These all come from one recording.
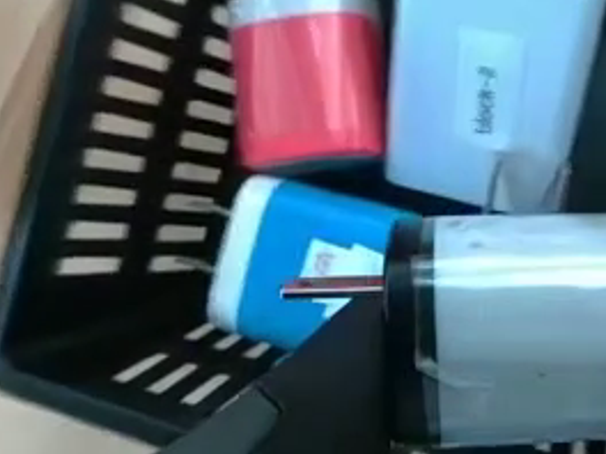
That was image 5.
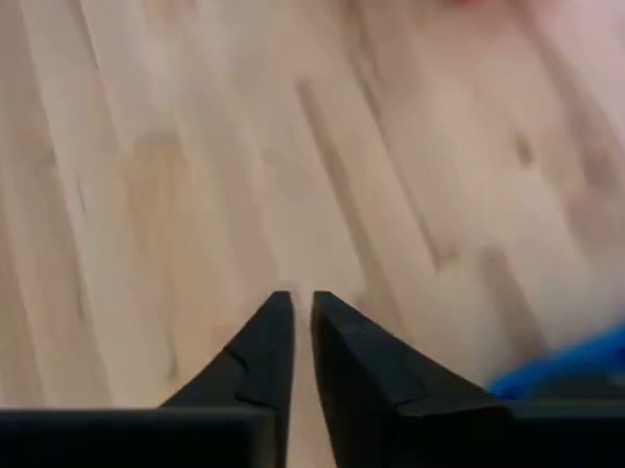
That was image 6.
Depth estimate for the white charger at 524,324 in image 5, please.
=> It's about 0.088 m away.
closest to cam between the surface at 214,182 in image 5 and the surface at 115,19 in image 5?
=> The surface at 115,19 in image 5 is closer to the camera.
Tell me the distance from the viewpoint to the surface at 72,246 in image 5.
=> Its depth is about 0.146 m.
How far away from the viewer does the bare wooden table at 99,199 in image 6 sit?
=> Its depth is about 0.305 m.
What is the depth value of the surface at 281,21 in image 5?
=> About 0.143 m from the camera.
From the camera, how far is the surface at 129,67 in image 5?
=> The surface at 129,67 in image 5 sits about 0.145 m away.
